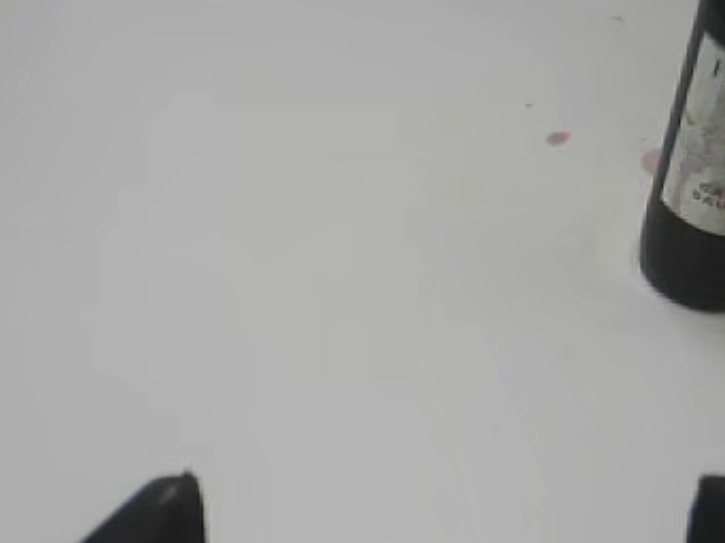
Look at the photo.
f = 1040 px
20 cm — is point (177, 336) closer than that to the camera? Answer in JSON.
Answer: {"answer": false}
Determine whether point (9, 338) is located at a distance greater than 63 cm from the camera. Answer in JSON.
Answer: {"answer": false}
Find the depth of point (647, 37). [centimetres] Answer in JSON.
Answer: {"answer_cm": 59.8}
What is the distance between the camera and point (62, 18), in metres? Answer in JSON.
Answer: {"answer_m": 0.620}
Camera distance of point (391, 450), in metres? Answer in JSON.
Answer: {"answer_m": 0.404}
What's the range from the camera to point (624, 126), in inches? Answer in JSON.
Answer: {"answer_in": 21.3}
